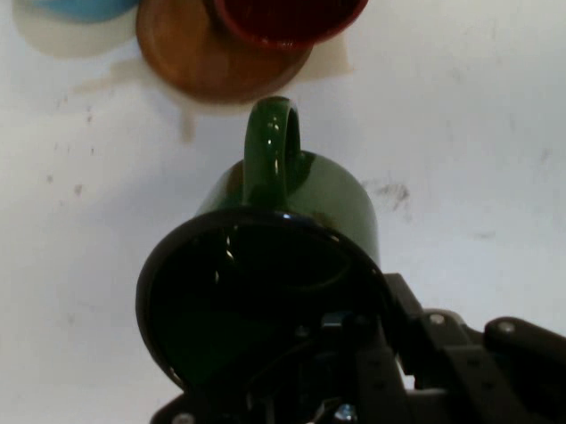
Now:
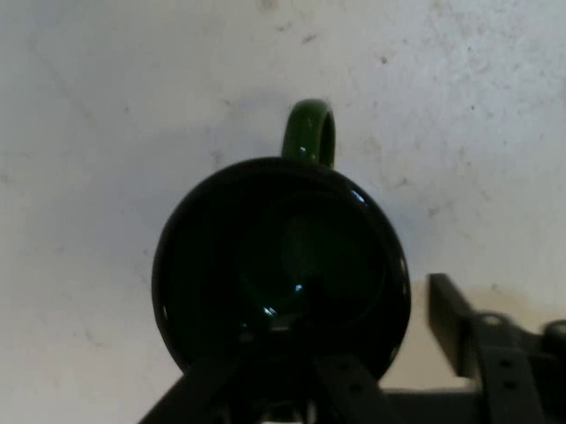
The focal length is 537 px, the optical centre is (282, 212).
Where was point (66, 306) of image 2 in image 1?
out of view
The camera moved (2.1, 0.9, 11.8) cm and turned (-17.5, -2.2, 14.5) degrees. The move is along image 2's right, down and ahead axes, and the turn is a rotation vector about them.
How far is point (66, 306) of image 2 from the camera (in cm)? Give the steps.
Match in image 1: out of view, so can't triangulate
Depth by eye ≈ 28.6 cm
